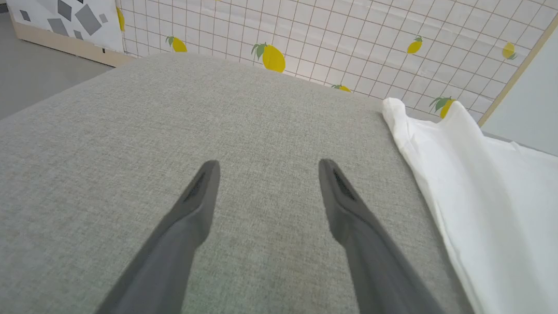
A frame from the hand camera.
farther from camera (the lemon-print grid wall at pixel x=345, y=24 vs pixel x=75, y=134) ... The lemon-print grid wall at pixel x=345, y=24
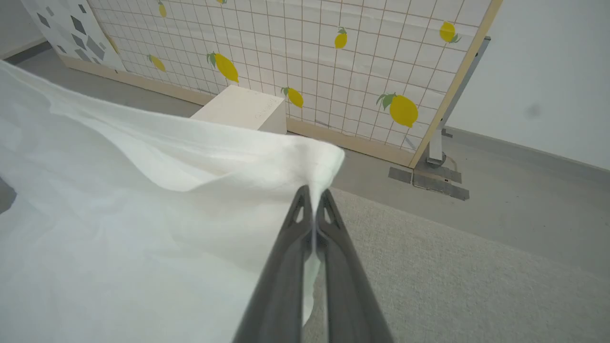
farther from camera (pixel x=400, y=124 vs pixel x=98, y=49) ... Pixel x=98, y=49
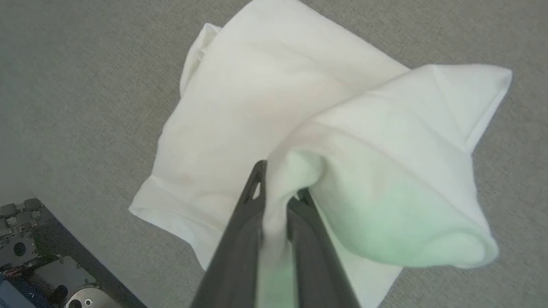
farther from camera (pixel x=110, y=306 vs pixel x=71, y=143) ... Pixel x=110, y=306
